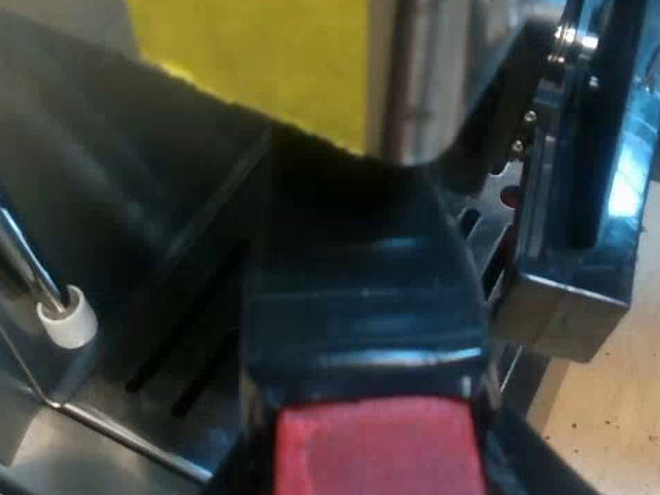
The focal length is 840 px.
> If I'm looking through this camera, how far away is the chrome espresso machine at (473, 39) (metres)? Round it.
0.07
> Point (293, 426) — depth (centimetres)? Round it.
8
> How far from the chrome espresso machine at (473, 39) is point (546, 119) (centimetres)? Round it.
11
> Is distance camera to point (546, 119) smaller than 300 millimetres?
Yes.
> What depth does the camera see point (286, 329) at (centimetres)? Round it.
9
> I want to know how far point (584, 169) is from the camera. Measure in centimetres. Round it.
16
